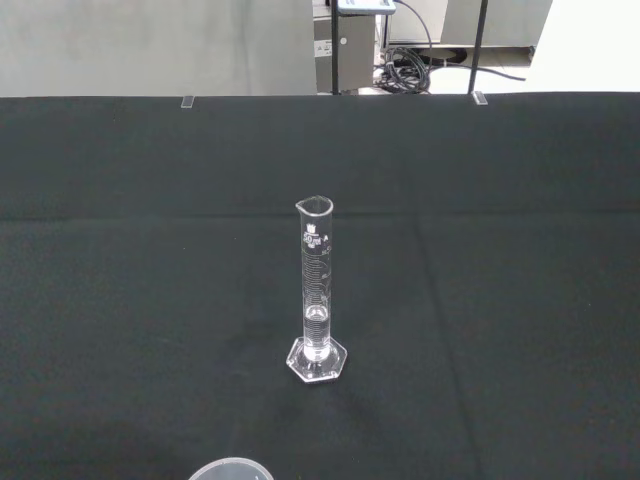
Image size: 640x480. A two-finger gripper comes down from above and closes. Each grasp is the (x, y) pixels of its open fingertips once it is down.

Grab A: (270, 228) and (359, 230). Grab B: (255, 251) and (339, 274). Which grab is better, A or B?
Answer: A

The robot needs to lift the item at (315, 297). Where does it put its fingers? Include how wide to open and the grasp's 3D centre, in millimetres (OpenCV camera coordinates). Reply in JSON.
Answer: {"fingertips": [[284, 235], [344, 235]], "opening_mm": 51, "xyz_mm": [-7, -4, 514]}

